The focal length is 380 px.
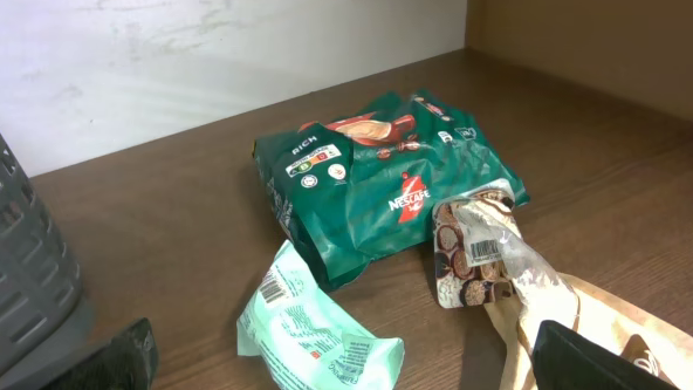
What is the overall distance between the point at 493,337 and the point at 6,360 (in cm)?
34.8

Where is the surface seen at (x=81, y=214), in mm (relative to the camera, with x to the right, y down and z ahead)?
(-311, 23, 440)

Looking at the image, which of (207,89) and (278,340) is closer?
(278,340)

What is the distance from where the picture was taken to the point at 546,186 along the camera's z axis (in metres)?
0.377

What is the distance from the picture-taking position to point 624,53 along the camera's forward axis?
0.488 metres

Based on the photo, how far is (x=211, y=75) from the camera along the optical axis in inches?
22.11

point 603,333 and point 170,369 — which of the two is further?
point 170,369

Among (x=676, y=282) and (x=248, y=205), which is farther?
(x=248, y=205)

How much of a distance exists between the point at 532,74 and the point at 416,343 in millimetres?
511

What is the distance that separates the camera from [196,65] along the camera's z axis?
0.546 m

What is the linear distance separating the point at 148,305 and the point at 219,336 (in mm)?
80

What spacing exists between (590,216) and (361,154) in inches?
8.43

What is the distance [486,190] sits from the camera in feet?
1.073

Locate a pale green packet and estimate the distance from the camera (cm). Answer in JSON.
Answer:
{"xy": [320, 334], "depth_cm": 23.9}

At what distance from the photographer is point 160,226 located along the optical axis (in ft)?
1.320

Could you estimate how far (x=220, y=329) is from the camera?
29.0 centimetres

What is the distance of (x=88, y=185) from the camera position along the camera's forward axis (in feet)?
1.608

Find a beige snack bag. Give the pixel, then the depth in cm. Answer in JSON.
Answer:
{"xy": [536, 284], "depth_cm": 23.9}

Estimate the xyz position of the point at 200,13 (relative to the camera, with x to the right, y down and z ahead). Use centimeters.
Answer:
(-19.8, -24.7, 51.5)
